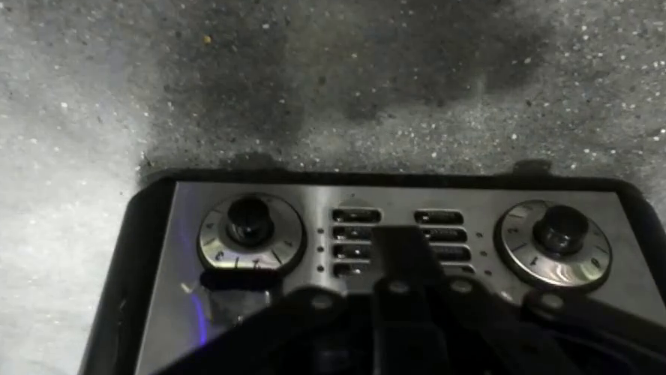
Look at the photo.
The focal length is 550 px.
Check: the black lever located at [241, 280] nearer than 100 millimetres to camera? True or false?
false
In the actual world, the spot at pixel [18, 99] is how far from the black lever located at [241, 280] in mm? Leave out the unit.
136
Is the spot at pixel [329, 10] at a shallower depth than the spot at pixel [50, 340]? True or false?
true
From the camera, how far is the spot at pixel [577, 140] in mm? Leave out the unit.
284
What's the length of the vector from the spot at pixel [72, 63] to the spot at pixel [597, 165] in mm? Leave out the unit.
263
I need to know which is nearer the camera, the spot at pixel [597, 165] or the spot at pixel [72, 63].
spot at pixel [72, 63]
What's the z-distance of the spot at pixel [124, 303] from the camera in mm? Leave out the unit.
232
